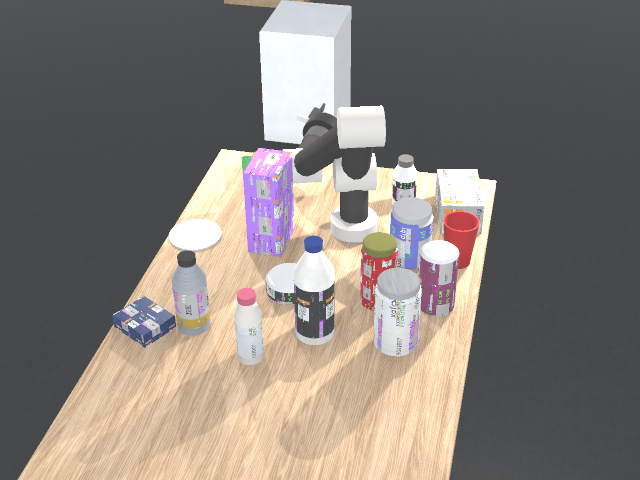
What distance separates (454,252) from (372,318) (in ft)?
0.606

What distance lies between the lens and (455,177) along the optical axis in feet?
6.250

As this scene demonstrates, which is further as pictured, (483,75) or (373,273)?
(483,75)

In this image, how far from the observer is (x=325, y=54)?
330.3 centimetres

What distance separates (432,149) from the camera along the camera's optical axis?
3.506 metres

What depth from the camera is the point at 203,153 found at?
349.8 cm

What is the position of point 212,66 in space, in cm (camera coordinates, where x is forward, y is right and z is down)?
(407.8, -45.7, -73.8)

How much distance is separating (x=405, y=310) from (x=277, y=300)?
270 millimetres

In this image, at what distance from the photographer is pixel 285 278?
1.698m

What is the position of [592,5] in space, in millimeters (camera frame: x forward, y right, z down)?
(4572, 1299, -1118)

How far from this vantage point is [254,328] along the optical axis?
152.8cm

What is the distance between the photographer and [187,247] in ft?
5.997

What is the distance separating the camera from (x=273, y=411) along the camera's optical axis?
1.487 meters

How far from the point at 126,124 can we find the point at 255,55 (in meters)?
0.758

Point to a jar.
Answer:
(375, 264)

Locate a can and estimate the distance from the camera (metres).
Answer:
[438,277], 1.609 metres

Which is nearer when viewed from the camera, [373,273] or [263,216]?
[373,273]

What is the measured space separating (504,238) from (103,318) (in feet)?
4.159

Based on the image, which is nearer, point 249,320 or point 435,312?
point 249,320
